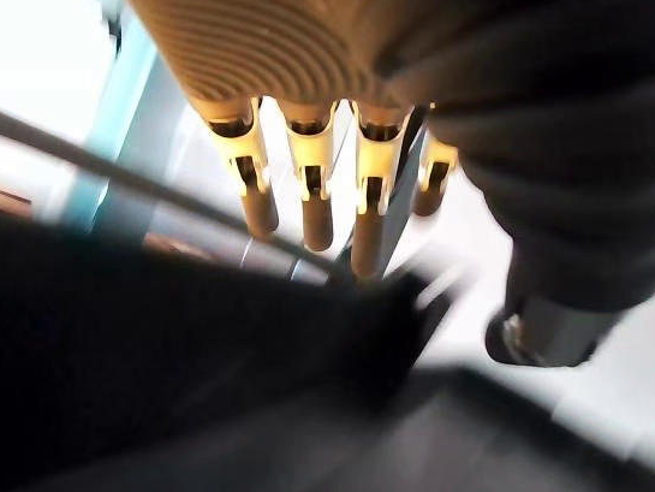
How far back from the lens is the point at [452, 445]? about 0.177 m
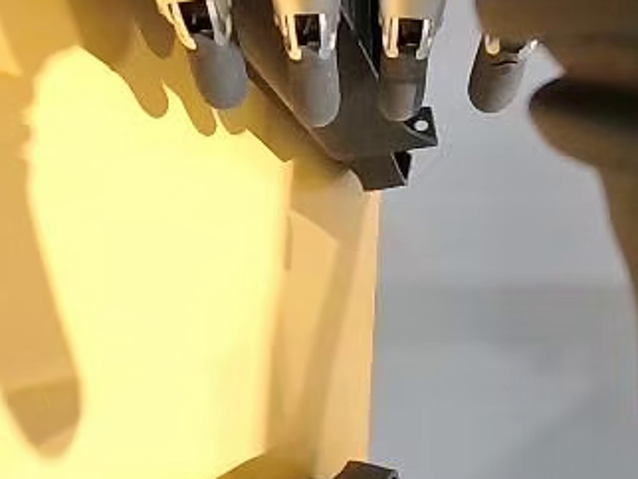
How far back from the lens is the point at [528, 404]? about 0.637 m
